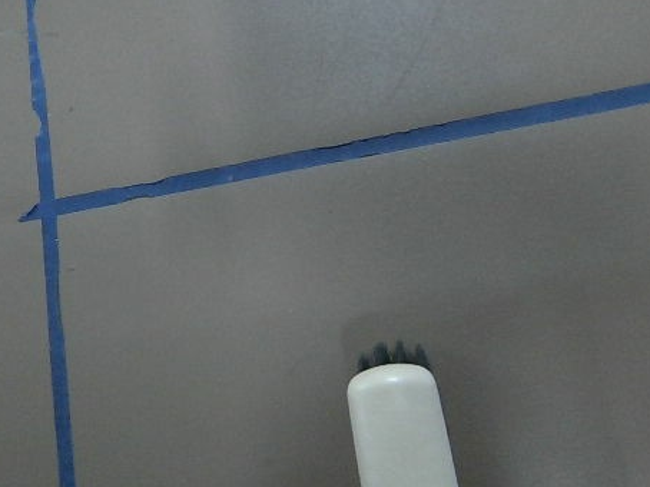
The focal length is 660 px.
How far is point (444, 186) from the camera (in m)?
0.35
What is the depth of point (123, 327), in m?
0.37
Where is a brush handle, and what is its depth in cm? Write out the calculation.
Location: (410, 484)
Edge pixels: (358, 461), (448, 445)
Span in the image = √((448 - 358)² + (461 - 445)²) = 91 px
True span ≈ 3.9 cm
Distance from the camera = focal length × true span / span in the image = 660 × 3.9 / 91 = 28.3 cm
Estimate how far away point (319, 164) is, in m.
0.36
